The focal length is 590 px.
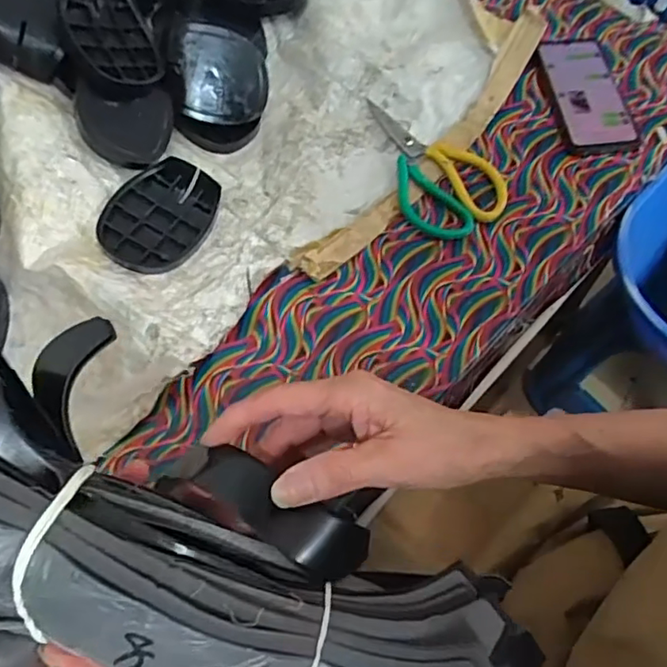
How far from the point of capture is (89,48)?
54.3cm

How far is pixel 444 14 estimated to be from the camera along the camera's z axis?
724 mm

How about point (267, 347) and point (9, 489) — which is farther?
point (267, 347)

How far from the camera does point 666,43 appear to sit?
2.336 ft

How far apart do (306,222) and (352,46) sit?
0.237m

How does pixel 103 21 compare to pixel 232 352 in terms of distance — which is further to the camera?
pixel 103 21

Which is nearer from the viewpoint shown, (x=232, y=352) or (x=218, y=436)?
(x=218, y=436)

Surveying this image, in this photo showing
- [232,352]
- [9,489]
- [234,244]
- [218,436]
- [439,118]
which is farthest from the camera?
[439,118]

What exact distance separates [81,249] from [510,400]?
3.043 feet

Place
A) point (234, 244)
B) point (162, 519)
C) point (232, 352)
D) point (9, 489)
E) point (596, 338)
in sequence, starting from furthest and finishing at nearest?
point (596, 338), point (234, 244), point (232, 352), point (162, 519), point (9, 489)

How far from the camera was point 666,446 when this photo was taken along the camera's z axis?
1.229 ft

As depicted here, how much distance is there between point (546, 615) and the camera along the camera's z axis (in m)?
0.432

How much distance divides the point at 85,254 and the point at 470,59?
19.01 inches

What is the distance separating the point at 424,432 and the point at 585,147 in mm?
469

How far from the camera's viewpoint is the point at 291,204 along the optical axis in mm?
591

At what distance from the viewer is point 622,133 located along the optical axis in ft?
2.074

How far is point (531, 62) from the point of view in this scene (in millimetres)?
681

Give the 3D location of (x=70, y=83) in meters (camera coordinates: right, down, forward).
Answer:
(-0.247, -0.234, 0.555)

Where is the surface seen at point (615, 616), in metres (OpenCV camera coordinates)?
(0.149, 0.149, 0.306)

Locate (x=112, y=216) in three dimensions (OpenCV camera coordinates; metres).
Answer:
(-0.205, -0.108, 0.549)

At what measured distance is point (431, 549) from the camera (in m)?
0.531

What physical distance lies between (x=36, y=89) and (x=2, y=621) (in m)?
0.487

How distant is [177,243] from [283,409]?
30.7cm
